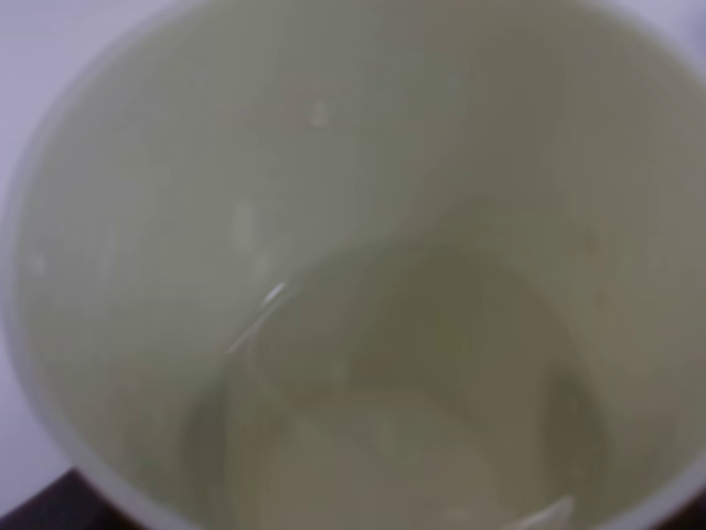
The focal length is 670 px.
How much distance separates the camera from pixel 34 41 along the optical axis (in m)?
0.362

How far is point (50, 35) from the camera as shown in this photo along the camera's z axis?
0.364m

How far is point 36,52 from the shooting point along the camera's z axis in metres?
0.356
